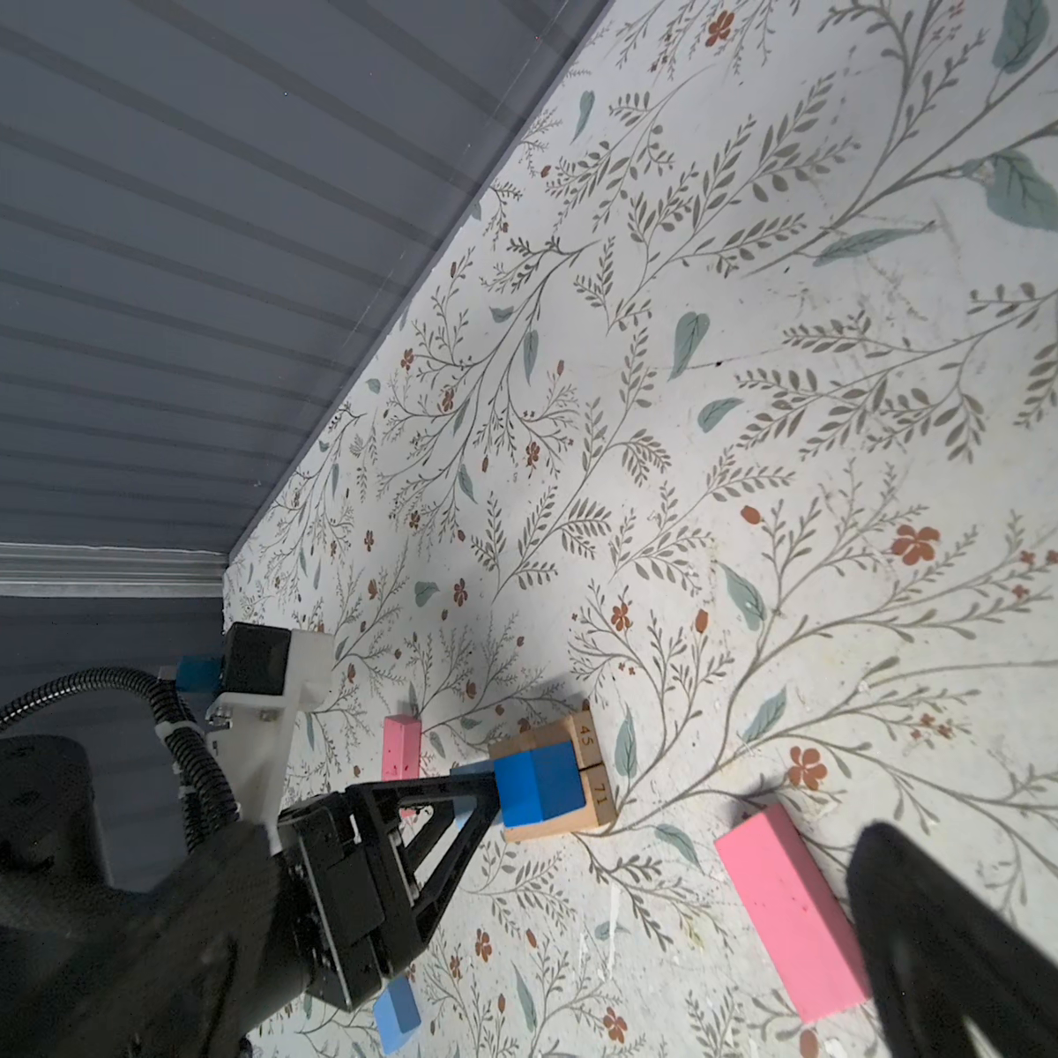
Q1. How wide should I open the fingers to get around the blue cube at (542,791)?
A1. 0.039 m

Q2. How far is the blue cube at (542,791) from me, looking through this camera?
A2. 0.277 m

